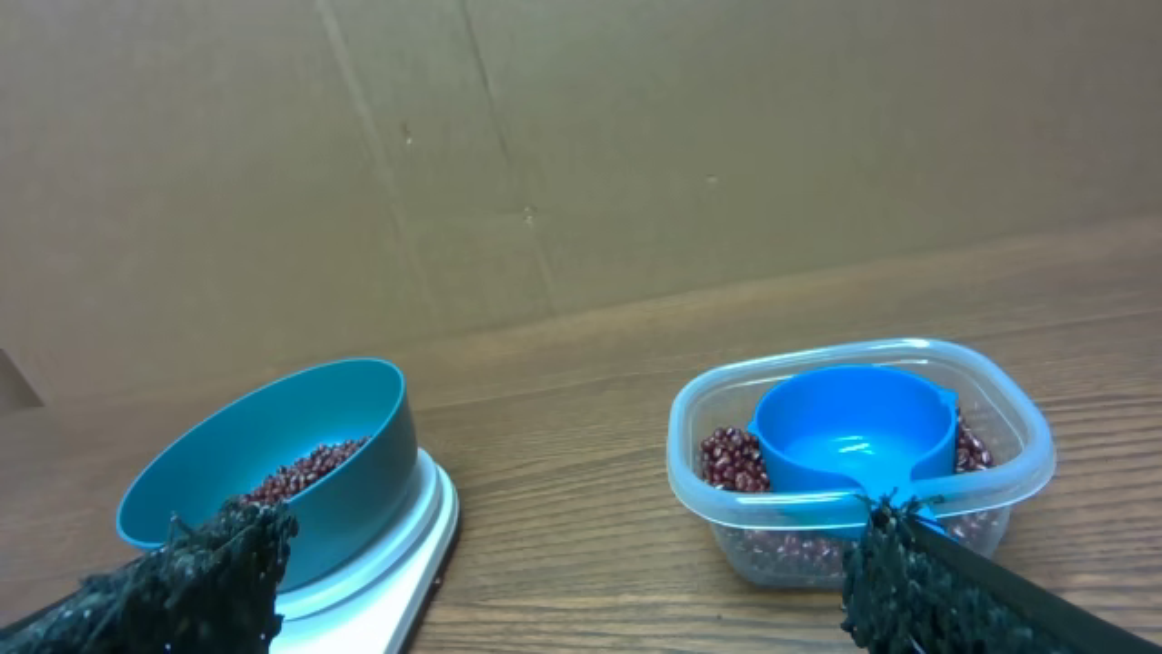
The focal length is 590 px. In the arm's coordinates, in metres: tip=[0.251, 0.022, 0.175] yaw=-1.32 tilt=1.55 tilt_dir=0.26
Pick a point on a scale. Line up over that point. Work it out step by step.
Scale: at (353, 614)
Spot straight below the gripper: below the image
Gap right in the image ≈ -0.168 m
Gap up in the image ≈ 0.143 m
Image right, in the arm's axes = (cos(yaw), sin(yaw)) = (cos(-1.32), sin(-1.32)) = (0.248, -0.969)
Image up, in the arm's axes = (-sin(yaw), cos(yaw)) = (0.969, 0.248)
Move = gap right × image right + gap up × image up = -0.168 × (0.248, -0.969) + 0.143 × (0.969, 0.248) = (0.097, 0.198) m
Goal = tip + move = (0.251, 0.022) + (0.097, 0.198) = (0.348, 0.220) m
Distance to move = √(0.097² + 0.198²) = 0.220 m
Lined up to begin with (within 0.02 m)? 0.220 ≥ 0.02, so no
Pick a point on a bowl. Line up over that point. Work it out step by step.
Bowl: at (333, 406)
Spot straight below the gripper: below the image
Gap right in the image ≈ -0.216 m
Gap up in the image ≈ 0.286 m
Image right, in the arm's axes = (cos(yaw), sin(yaw)) = (cos(-1.32), sin(-1.32)) = (0.248, -0.969)
Image up, in the arm's axes = (-sin(yaw), cos(yaw)) = (0.969, 0.248)
Move = gap right × image right + gap up × image up = -0.216 × (0.248, -0.969) + 0.286 × (0.969, 0.248) = (0.224, 0.280) m
Goal = tip + move = (0.251, 0.022) + (0.224, 0.280) = (0.475, 0.302) m
Distance to move = √(0.224² + 0.280²) = 0.359 m
Lined up to begin with (within 0.02 m)? 0.359 ≥ 0.02, so no
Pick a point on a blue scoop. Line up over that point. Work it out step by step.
Blue scoop: at (854, 426)
Spot straight below the gripper: below the image
Gap right in the image ≈ 0.113 m
Gap up in the image ≈ 0.189 m
Image right, in the arm's axes = (cos(yaw), sin(yaw)) = (cos(-1.32), sin(-1.32)) = (0.248, -0.969)
Image up, in the arm's axes = (-sin(yaw), cos(yaw)) = (0.969, 0.248)
Move = gap right × image right + gap up × image up = 0.113 × (0.248, -0.969) + 0.189 × (0.969, 0.248) = (0.211, -0.063) m
Goal = tip + move = (0.251, 0.022) + (0.211, -0.063) = (0.462, -0.041) m
Distance to move = √(0.211² + (-0.063)²) = 0.220 m
Lined up to begin with (within 0.02 m)? 0.220 ≥ 0.02, so no
